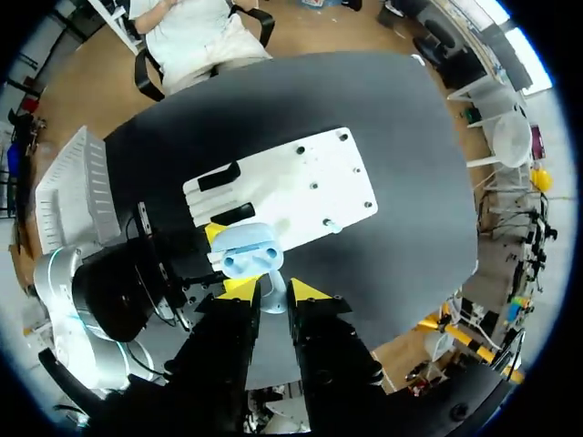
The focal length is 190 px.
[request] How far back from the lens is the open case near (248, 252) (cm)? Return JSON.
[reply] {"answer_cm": 13.8}
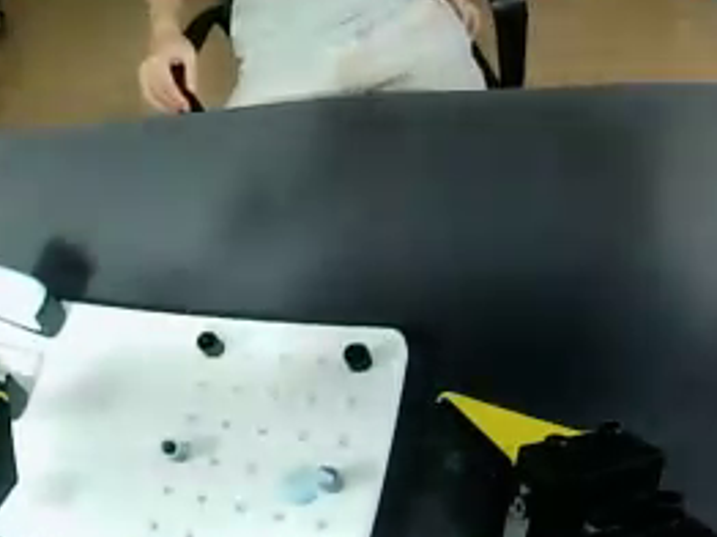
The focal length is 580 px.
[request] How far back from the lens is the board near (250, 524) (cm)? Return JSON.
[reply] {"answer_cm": 24.5}
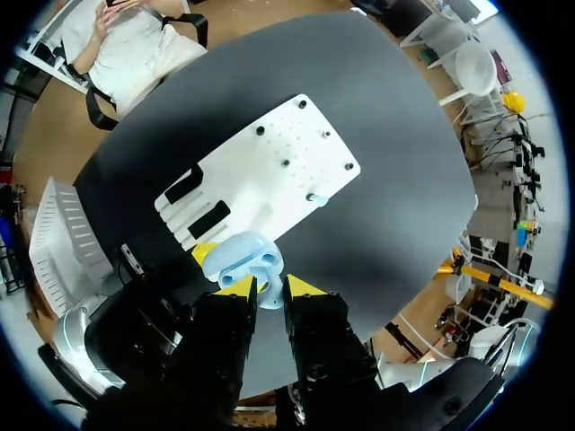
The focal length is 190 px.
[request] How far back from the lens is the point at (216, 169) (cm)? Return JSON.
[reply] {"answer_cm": 26.0}
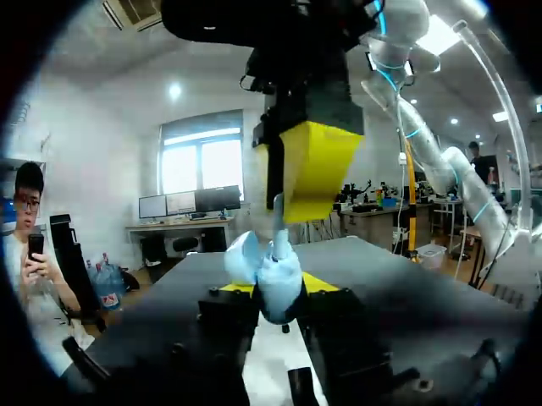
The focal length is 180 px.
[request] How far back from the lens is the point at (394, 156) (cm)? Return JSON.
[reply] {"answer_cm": 276.4}
